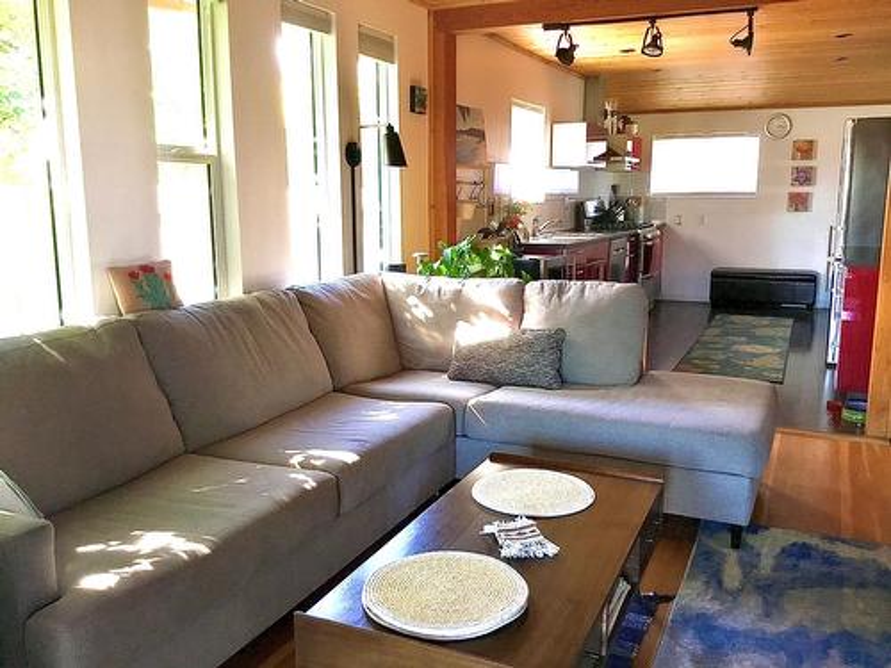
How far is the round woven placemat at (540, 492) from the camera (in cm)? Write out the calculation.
Endpoints: (471, 488), (595, 497)
Real size ≈ 36.3 cm
Apparent size = √((595 − 471)² + (497 − 488)²) = 124 px
Focal length ≈ 780 px
Distance from the camera = focal length × real size ÷ apparent size = 780 × 36.3 ÷ 124 = 228.3 cm
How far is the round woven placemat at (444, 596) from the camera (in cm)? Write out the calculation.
Endpoints: (361, 595), (530, 595)
Real size ≈ 36.4 cm
Apparent size = 530 − 361 = 169 px
Distance from the camera = focal length × real size ÷ apparent size = 780 × 36.4 ÷ 169 = 168.0 cm
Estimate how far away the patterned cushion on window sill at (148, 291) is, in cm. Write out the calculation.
Endpoints: (112, 291), (174, 283)
Real size ≈ 24.1 cm
Apparent size = √((174 − 112)² + (291 − 283)²) = 63 px
Distance from the camera = focal length × real size ÷ apparent size = 780 × 24.1 ÷ 63 = 298.4 cm
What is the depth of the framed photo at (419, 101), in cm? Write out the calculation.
Endpoints: (418, 84), (417, 114)
Real size ≈ 18.7 cm
Apparent size = √((418 − 417)² + (114 − 84)²) = 30 px
Distance from the camera = focal length × real size ÷ apparent size = 780 × 18.7 ÷ 30 = 486.2 cm
